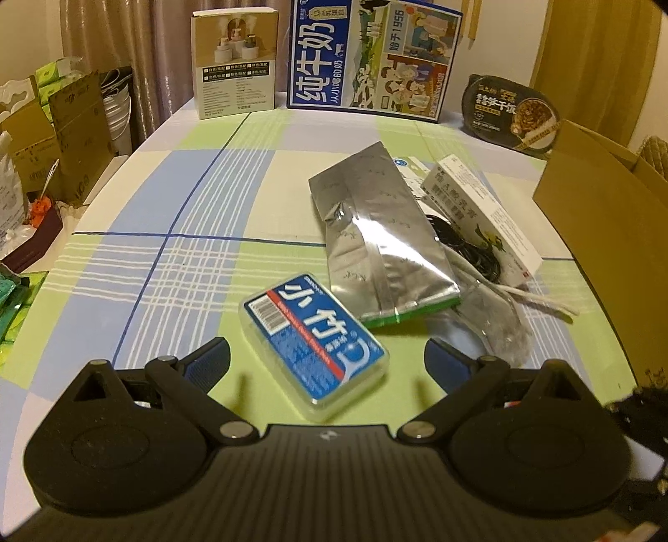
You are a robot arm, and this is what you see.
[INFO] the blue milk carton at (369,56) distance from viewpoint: 42.6cm
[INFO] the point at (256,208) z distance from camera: 29.4cm
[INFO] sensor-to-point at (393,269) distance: 20.2cm
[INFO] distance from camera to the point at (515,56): 56.0cm
